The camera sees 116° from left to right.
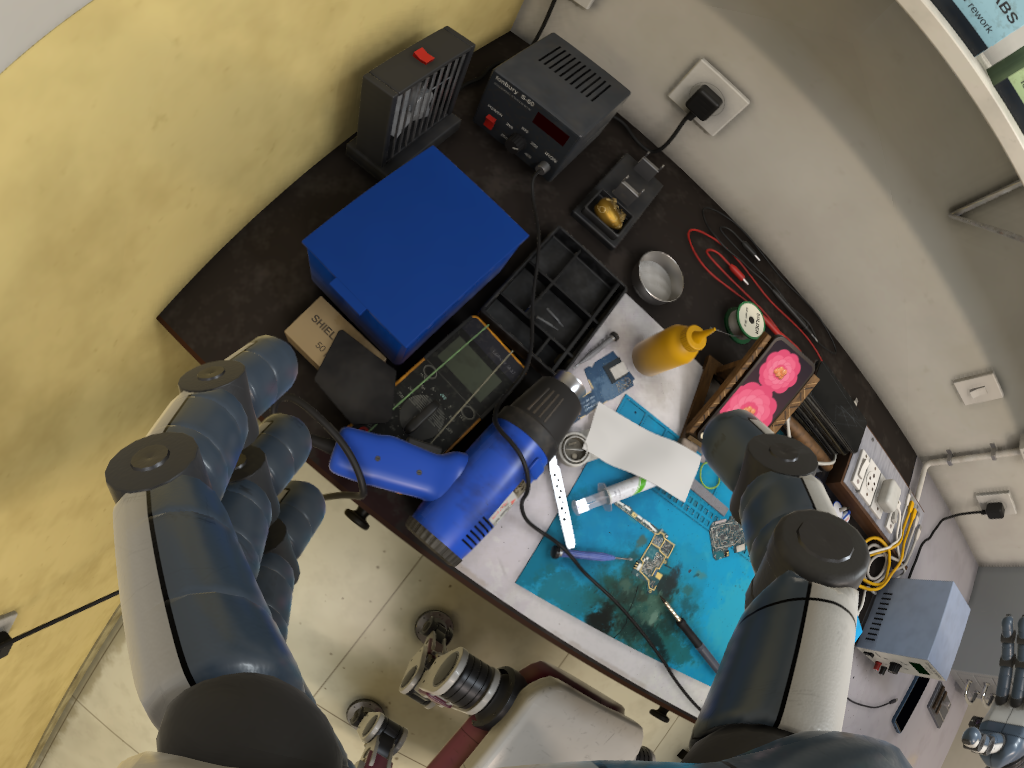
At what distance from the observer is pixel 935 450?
0.728 meters

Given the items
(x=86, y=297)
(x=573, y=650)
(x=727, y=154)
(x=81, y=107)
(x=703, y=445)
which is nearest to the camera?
(x=703, y=445)

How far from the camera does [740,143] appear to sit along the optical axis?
1.919ft

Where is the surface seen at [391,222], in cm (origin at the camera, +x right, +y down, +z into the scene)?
(-11.0, -14.7, 43.5)

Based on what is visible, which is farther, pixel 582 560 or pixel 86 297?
pixel 582 560

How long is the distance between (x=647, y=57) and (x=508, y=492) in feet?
1.897

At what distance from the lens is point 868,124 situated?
438 mm

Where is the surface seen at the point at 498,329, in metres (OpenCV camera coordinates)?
(-0.014, -0.057, 0.521)

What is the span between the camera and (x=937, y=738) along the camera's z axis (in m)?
0.705

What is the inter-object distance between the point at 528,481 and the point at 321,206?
0.366 metres

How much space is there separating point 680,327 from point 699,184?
1.030 feet

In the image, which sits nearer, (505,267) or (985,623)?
(505,267)

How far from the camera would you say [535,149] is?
55.8cm

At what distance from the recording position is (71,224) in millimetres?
241

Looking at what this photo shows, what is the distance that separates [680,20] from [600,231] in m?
0.301

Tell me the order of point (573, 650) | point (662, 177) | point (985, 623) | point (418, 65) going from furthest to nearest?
point (985, 623), point (662, 177), point (573, 650), point (418, 65)

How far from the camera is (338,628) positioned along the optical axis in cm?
108.9

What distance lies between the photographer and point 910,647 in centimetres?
53.3

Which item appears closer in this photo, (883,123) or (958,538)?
(883,123)

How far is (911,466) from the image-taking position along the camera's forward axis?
2.486 ft

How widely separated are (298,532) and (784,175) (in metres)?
0.704

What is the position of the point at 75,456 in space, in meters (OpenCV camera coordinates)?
(-0.493, 0.082, 0.415)

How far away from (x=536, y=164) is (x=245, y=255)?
356 mm
